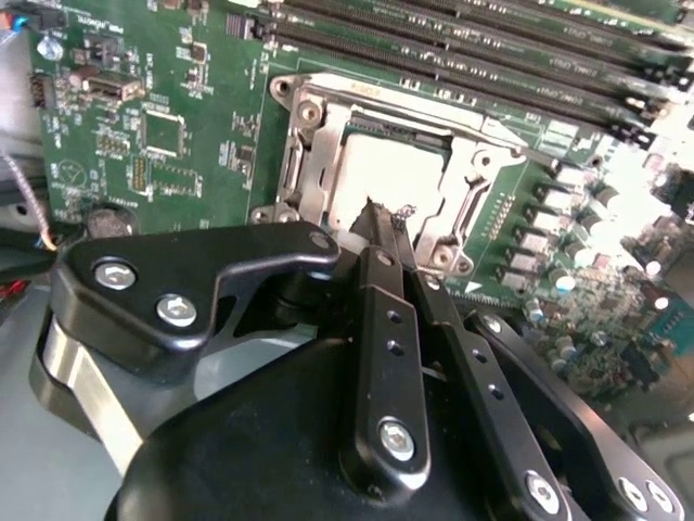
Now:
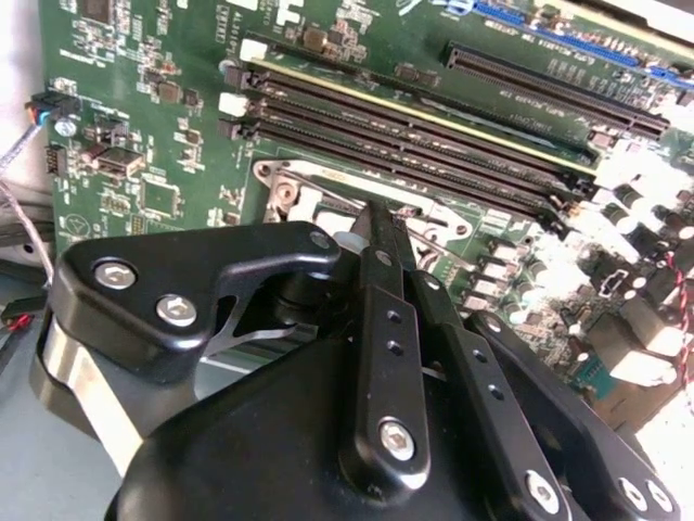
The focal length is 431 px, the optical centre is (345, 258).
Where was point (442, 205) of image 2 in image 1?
[495, 120]
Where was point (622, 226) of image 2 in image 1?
out of view
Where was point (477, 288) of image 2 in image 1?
[536, 223]
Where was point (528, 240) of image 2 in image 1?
[596, 161]
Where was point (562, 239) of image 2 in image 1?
[644, 148]
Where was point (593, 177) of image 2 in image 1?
[687, 62]
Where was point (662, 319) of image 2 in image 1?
out of view
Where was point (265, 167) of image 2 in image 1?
[283, 85]
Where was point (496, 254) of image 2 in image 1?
[559, 178]
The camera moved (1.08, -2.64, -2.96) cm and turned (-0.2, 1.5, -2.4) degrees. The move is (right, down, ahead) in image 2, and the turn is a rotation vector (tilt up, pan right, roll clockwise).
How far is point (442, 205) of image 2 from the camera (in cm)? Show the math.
In image 1: (495, 120)
Lens distortion: small
Corrected for the turn = (495, 120) rotated by (0.2, -1.5, 2.4) degrees = (488, 126)
Parallax in y = 126 - 205 = -79 px
Pixels from centre = 126 - 258 = -132 px
Depth = (focal length * move down - pixels from centre * move ahead) / parallax = (431 * (-2.64) - (-132) * (-2.96)) / (-79) = (-1137.84 - 390.72) / (-79) = -1528.56 / (-79) = 19.3 cm
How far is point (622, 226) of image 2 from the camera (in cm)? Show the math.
In image 1: out of view, so can't triangulate
Depth by eye ~ 18.7 cm
